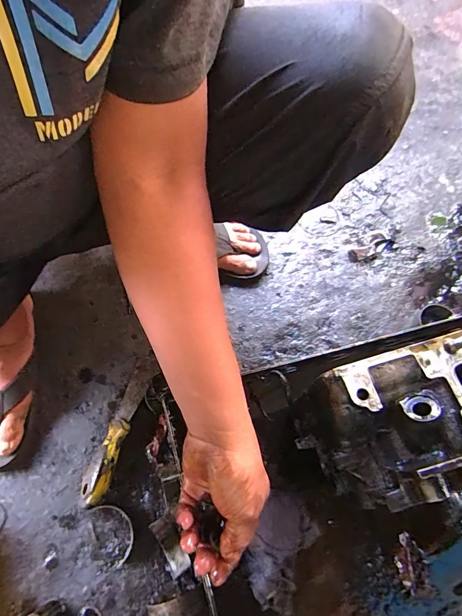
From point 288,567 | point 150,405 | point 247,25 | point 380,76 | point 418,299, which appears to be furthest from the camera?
point 418,299

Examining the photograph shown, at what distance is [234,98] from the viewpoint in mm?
268

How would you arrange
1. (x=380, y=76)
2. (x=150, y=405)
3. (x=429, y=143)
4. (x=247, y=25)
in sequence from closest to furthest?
(x=380, y=76) → (x=247, y=25) → (x=150, y=405) → (x=429, y=143)

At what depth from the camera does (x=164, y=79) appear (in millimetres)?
228

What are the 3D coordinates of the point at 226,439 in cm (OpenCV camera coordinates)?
(-0.4, 10.5, 29.2)

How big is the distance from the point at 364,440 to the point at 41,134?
0.341m

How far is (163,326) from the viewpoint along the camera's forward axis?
29.3 cm

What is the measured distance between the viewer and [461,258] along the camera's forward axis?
0.649 meters

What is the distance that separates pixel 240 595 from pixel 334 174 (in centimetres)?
45.7

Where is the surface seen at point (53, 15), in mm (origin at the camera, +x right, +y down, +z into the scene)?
(-88, -144, 178)

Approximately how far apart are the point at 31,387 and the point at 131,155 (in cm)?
39.3

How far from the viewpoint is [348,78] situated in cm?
23.4

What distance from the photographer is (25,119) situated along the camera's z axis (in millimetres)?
208

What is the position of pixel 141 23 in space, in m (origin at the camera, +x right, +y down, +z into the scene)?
(-0.050, -0.159, 0.205)

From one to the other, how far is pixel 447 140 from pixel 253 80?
0.669m

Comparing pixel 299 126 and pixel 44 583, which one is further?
pixel 44 583

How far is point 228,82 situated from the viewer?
0.267m

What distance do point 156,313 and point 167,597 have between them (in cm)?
35.9

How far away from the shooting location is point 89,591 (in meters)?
0.425

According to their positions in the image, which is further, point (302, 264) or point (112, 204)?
point (302, 264)

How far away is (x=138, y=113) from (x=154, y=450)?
0.399 m

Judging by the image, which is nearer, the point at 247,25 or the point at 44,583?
the point at 247,25

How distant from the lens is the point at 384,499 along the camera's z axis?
0.306 meters
